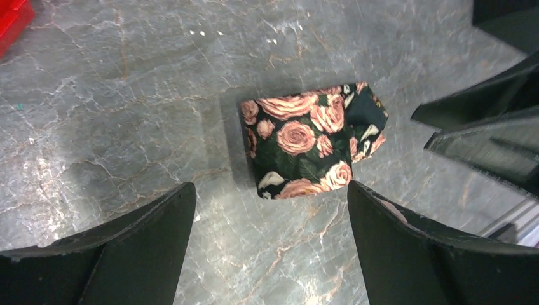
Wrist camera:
width of the fabric? Tell me briefly.
The width of the fabric is 67 millimetres.

